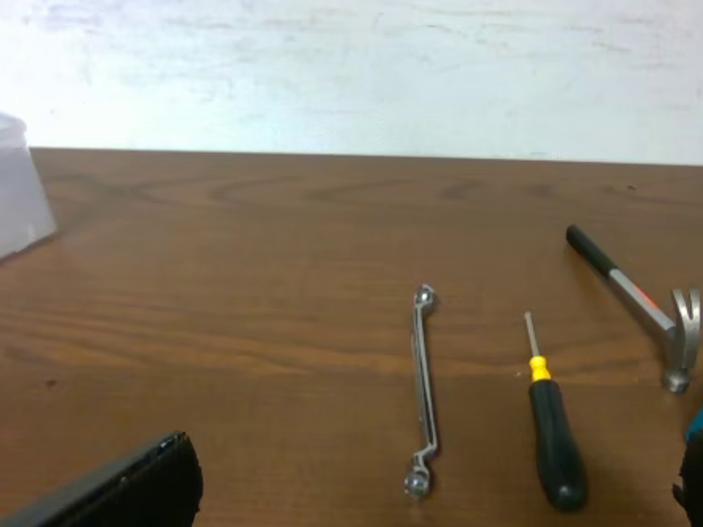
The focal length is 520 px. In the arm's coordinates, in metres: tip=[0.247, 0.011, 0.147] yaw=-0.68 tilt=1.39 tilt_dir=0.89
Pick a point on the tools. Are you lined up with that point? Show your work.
Tools: at (418, 478)
Spot straight below the gripper: below the picture
Gap right in the picture ~ -0.008 m
Gap up in the picture ~ 0.098 m
Picture right, in the arm's axes = (cos(yaw), sin(yaw)) = (cos(-0.68), sin(-0.68)) = (0.778, -0.629)
Picture up, in the arm's axes = (-sin(yaw), cos(yaw)) = (0.629, 0.778)
Move = gap right * picture right + gap up * picture up = -0.008 * (0.778, -0.629) + 0.098 * (0.629, 0.778) = (0.055, 0.081) m
Target = tip + move = (0.247, 0.011) + (0.055, 0.081) = (0.302, 0.092) m
Length of the move = sqrt(0.055**2 + 0.081**2) = 0.098 m
Lined up (within 0.02 m)? 0.098 >= 0.02, so no
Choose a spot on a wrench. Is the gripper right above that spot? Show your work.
Wrench: at (422, 389)
Spot straight below the gripper: below the picture
Gap right in the picture ~ -0.007 m
Gap up in the picture ~ 0.163 m
Picture right, in the arm's axes = (cos(yaw), sin(yaw)) = (cos(-0.68), sin(-0.68)) = (0.778, -0.629)
Picture up, in the arm's axes = (-sin(yaw), cos(yaw)) = (0.629, 0.778)
Move = gap right * picture right + gap up * picture up = -0.007 * (0.778, -0.629) + 0.163 * (0.629, 0.778) = (0.097, 0.131) m
Target = tip + move = (0.247, 0.011) + (0.097, 0.131) = (0.344, 0.142) m
Length of the move = sqrt(0.097**2 + 0.131**2) = 0.163 m
Lined up (within 0.02 m)? 0.163 >= 0.02, so no
